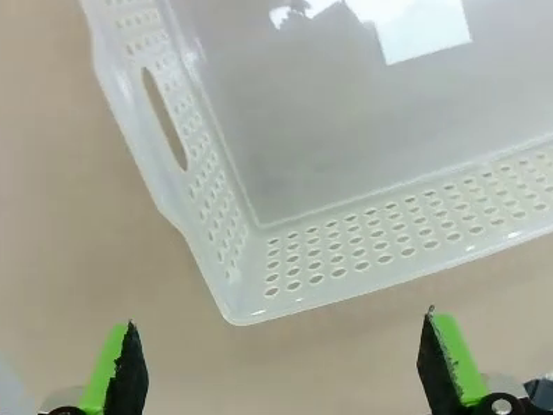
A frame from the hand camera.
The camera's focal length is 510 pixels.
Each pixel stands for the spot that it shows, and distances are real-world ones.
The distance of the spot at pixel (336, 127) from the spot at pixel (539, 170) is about 119 mm.
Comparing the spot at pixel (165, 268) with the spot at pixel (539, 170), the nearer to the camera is the spot at pixel (539, 170).
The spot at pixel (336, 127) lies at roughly 280 mm from the camera.
